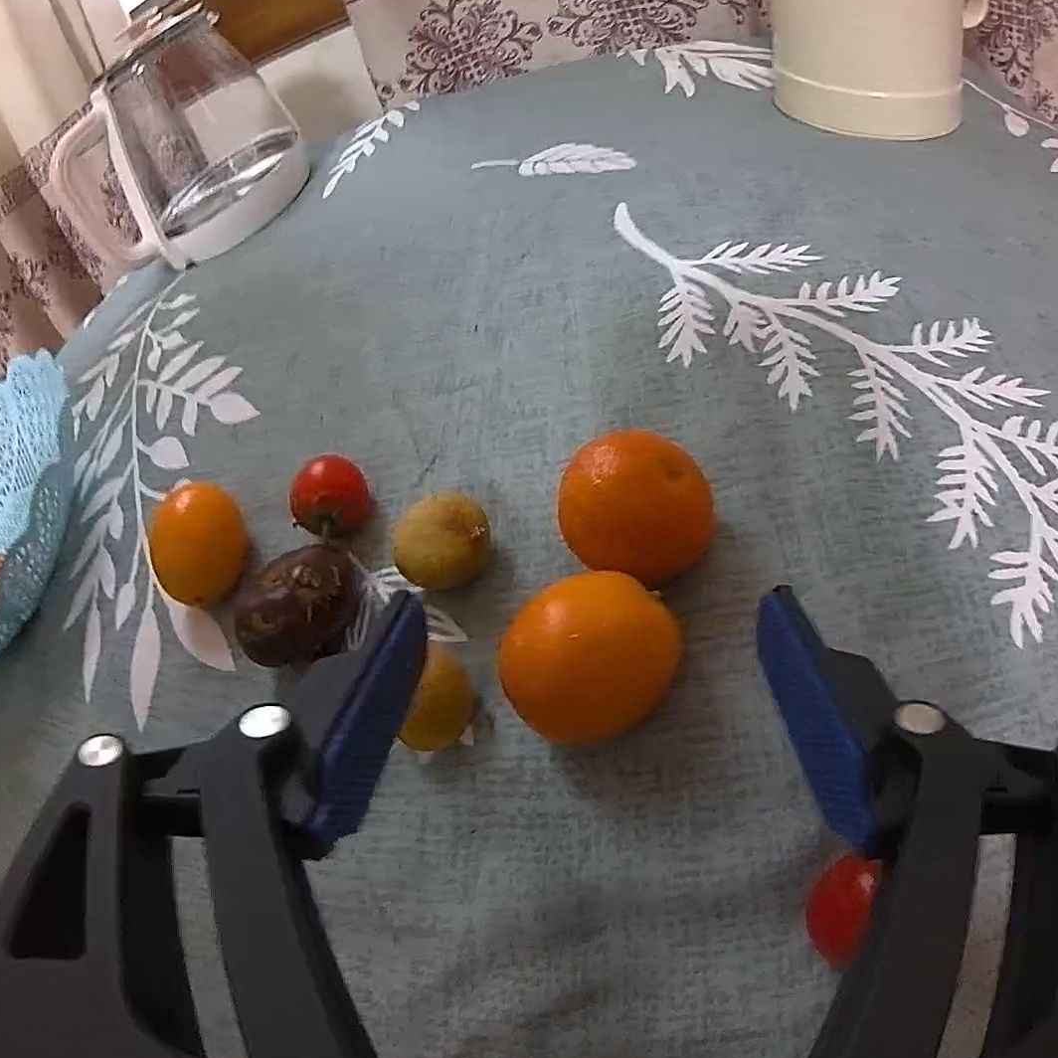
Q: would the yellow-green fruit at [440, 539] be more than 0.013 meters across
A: yes
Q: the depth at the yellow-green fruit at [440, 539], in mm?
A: about 157 millimeters
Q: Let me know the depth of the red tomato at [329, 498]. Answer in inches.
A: about 7.1 inches
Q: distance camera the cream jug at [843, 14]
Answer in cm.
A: about 24.9 centimeters
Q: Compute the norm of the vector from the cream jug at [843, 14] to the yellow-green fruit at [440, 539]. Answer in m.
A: about 0.320 meters
